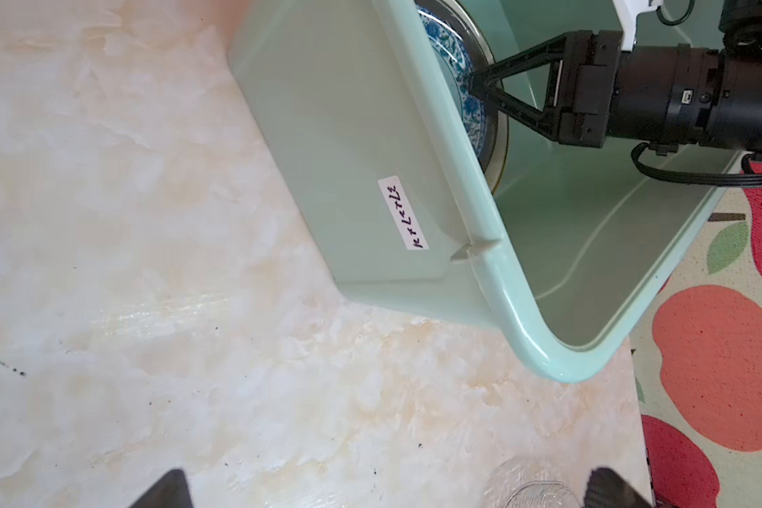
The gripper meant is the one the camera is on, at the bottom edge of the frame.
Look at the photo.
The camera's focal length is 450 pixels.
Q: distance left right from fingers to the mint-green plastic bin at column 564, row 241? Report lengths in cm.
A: 11.9 right
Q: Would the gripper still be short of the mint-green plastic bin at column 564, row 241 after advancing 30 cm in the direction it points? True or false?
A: False.
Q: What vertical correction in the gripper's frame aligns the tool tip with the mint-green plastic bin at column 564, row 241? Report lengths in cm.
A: 5.3 down
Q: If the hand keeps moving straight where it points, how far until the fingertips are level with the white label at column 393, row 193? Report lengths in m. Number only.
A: 0.144
